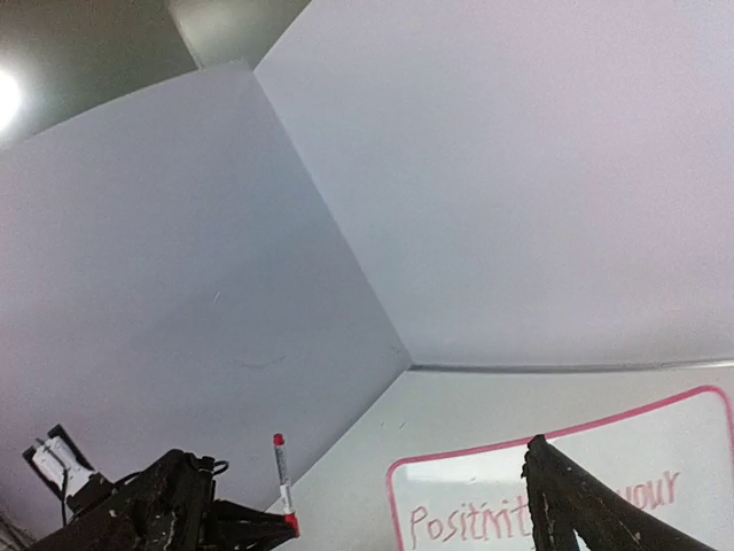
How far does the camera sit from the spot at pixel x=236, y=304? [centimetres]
84.3 centimetres
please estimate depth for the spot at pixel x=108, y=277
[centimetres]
67.6 centimetres
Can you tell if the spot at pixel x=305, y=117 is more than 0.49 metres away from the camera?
Yes
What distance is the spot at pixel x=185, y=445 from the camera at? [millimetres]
719 millimetres
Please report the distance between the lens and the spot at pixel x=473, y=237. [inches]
30.3 inches
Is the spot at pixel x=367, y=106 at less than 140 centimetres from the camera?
Yes
